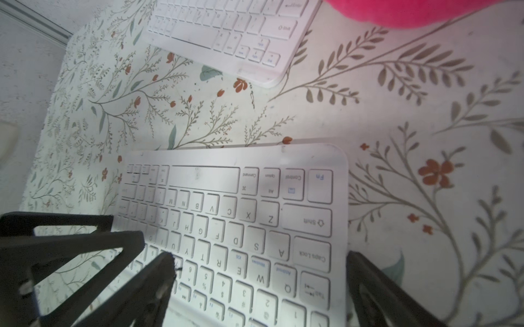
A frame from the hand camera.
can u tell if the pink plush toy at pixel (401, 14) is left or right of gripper Right, that's it.
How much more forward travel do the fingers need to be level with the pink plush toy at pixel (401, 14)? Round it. 0.04 metres forward.
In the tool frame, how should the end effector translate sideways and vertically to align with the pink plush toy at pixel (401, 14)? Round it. You'd move 0.07 metres right and 0.11 metres up.
